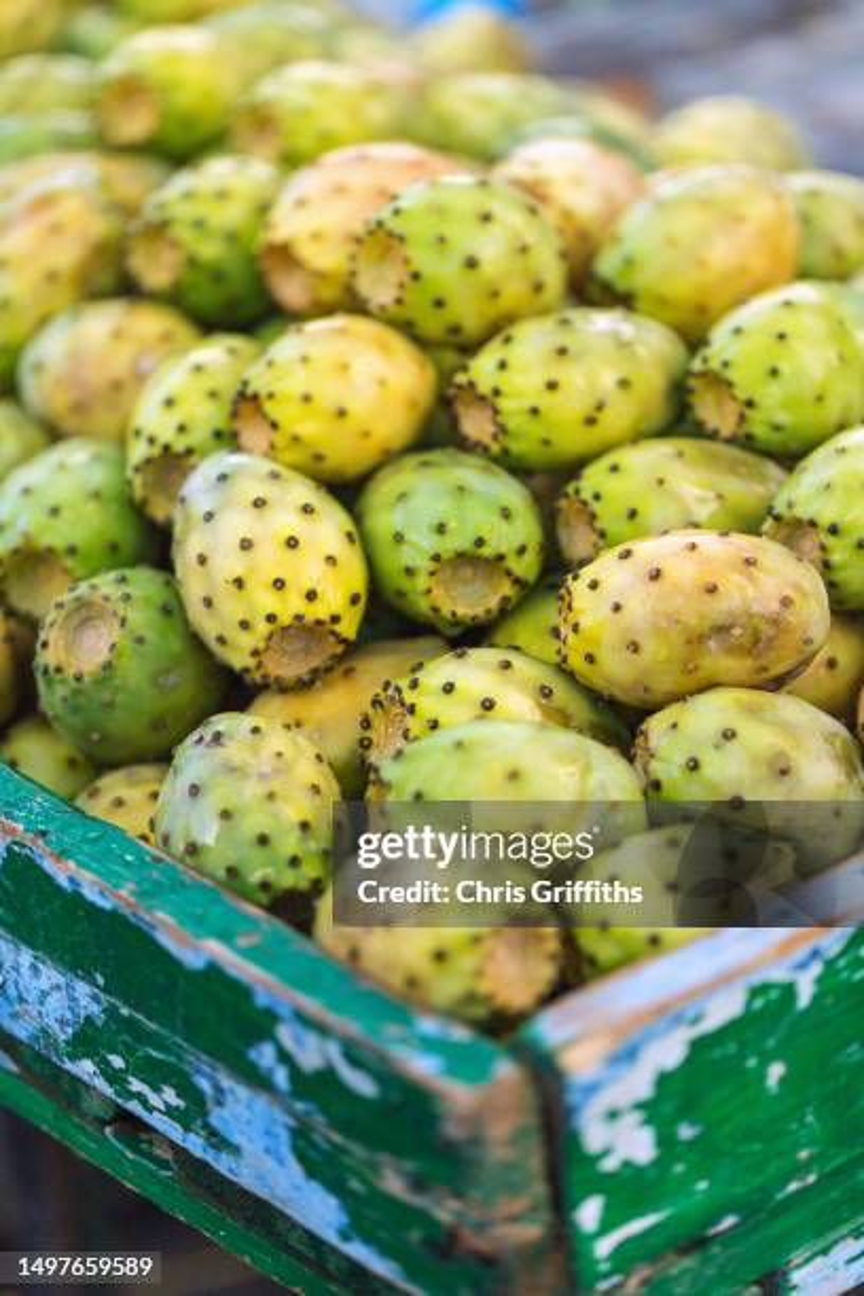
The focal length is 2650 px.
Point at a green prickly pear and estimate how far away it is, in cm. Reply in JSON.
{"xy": [691, 617], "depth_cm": 75.4}
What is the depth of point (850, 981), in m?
0.670
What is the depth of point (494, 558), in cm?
83.8
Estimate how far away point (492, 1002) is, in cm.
67.1
